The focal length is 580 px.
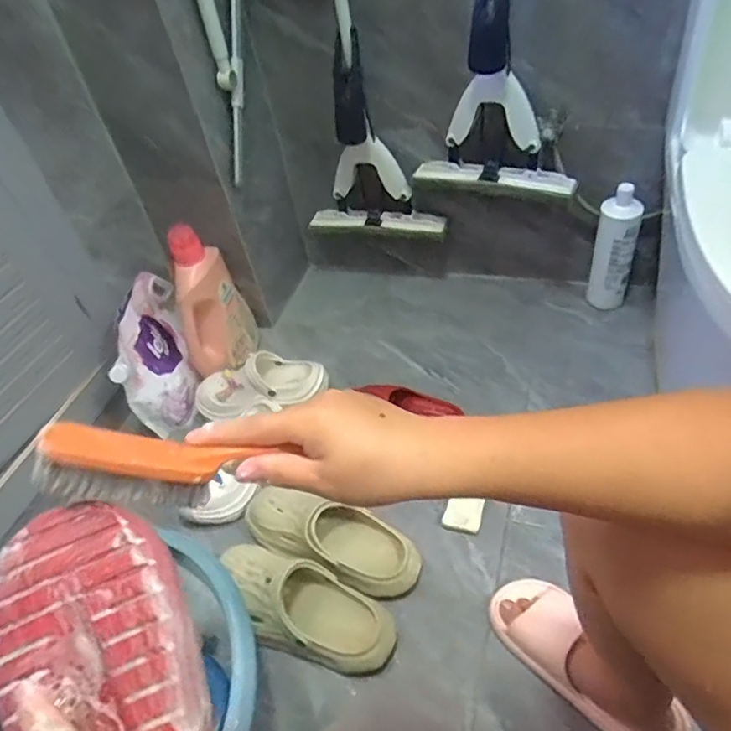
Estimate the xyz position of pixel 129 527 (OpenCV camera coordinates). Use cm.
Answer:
(-13.1, 9.0, 32.1)

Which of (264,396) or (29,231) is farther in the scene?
(264,396)

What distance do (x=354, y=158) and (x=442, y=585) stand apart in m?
0.867

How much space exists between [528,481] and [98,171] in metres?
1.110

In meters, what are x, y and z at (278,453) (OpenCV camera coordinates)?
(-0.053, 0.053, 0.353)

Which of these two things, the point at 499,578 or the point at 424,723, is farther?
the point at 499,578

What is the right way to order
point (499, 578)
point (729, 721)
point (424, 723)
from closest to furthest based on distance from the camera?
point (729, 721)
point (424, 723)
point (499, 578)

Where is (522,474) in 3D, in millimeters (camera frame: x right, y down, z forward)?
(93, 64, 343)

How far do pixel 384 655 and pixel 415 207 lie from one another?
3.081 feet

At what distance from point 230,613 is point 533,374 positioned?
744 millimetres

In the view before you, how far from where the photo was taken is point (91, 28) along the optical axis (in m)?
0.979

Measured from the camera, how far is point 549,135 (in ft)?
3.486

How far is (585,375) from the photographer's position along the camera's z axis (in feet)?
3.848

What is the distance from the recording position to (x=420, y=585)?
877 mm

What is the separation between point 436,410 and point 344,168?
1.892 ft

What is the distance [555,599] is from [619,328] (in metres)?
0.653

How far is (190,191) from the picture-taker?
1.162 m

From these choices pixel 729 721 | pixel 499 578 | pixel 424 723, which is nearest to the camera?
pixel 729 721

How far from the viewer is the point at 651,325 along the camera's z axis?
1246 mm

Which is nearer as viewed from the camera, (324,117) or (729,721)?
(729,721)

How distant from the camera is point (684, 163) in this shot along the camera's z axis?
83.5 centimetres

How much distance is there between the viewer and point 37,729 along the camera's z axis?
0.265 meters

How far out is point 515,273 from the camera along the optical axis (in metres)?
1.439
